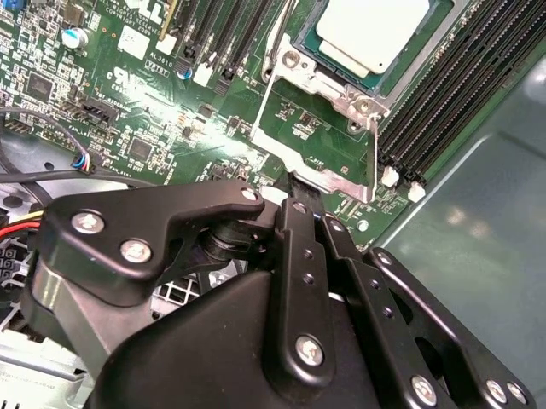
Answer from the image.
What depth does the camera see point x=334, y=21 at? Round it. 6 in or so.
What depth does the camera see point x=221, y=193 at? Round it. 4 in or so.
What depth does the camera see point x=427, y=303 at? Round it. 4 in or so.
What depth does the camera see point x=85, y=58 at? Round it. 7 in or so.
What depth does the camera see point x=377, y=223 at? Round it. 9 in or so.
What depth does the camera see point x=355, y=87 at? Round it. 7 in or so.
